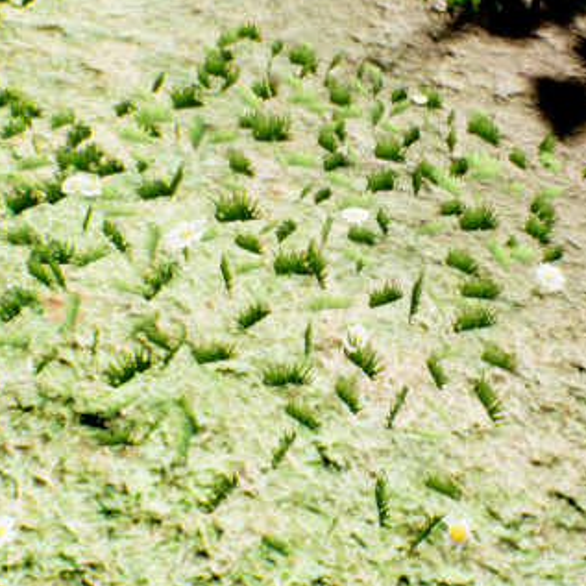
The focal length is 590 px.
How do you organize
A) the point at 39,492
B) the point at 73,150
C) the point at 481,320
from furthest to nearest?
the point at 73,150, the point at 481,320, the point at 39,492

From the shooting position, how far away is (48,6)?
2.38 meters

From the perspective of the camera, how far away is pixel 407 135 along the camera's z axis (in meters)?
1.82

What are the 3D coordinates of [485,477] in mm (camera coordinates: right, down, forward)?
(408, 381, 1243)

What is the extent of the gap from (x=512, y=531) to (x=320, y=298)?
64cm

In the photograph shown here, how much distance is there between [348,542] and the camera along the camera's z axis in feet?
3.90

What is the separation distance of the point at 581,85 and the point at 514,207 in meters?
0.97

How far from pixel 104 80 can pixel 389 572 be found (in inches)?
69.0

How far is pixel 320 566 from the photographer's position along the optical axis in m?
1.17

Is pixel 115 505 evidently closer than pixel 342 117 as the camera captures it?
Yes

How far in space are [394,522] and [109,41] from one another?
194 centimetres

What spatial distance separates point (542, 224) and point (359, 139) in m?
0.67

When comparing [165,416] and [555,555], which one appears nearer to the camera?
[555,555]

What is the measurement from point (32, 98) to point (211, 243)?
0.87m

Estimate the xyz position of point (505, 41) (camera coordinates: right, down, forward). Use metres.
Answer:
(0.96, -1.15, 2.46)

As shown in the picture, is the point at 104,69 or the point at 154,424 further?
the point at 104,69

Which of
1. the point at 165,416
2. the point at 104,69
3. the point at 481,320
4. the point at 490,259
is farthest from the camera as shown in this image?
the point at 104,69

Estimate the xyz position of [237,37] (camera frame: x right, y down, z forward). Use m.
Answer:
(-0.20, -0.94, 2.14)

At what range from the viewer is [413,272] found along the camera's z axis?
1.56 m

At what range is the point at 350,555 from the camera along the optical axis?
1.18 meters

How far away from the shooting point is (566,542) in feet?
3.82

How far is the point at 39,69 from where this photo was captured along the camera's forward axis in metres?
2.11

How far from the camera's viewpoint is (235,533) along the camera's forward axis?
1204 mm
